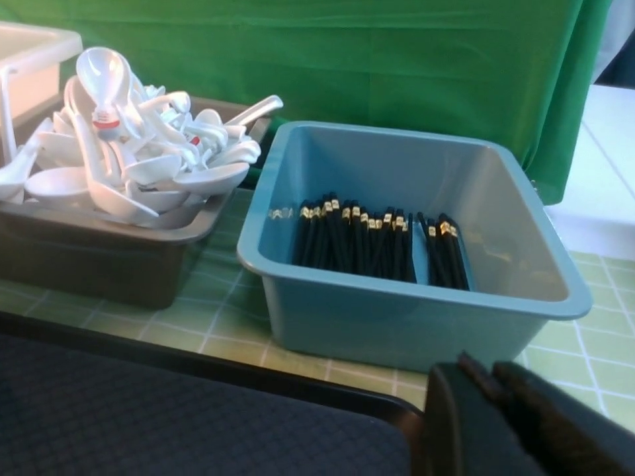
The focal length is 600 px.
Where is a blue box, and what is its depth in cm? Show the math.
Location: (399, 324)
Edges: (243, 229), (579, 272)
Size in pixels = √((579 - 243)² + (272 - 229)²) = 339 px
Real size ≈ 23.1 cm
Distance = focal length · real size / size in pixels = 600 · 23.1 / 339 = 40.9 cm
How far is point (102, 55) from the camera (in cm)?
54.0
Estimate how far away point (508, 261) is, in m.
0.49
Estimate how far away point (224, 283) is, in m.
0.53
